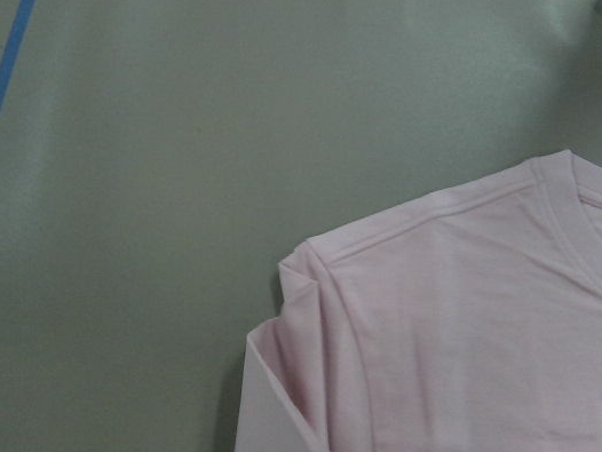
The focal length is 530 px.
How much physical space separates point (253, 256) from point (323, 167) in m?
0.07

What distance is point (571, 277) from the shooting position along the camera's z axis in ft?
0.89

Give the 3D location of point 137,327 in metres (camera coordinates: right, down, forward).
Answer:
(-0.080, 0.050, 0.258)

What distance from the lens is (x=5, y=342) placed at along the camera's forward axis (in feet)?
0.83

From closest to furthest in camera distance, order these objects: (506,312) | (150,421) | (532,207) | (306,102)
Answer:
(150,421) → (506,312) → (532,207) → (306,102)

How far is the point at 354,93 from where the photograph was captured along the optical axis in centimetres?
31.7

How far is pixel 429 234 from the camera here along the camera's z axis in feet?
0.92

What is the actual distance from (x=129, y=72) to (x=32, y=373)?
7.00 inches

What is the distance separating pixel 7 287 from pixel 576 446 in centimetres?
28.0

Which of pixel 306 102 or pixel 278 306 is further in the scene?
pixel 306 102

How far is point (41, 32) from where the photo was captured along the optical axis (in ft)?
1.08

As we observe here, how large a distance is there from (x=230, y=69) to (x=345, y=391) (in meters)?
0.20

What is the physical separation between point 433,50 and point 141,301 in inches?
8.93

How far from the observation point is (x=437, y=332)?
0.850 feet

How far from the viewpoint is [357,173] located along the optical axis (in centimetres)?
29.6

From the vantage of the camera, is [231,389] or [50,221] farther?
[50,221]

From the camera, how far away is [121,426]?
0.786 ft

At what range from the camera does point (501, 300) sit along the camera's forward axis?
266 millimetres

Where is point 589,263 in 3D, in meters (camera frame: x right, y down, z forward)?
(0.148, 0.019, 0.273)

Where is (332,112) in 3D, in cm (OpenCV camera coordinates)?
(1.8, -6.6, 31.1)

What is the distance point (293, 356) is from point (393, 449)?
61 millimetres

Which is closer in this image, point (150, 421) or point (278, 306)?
point (150, 421)

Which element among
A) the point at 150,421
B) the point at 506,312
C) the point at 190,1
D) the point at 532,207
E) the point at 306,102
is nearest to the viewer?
the point at 150,421
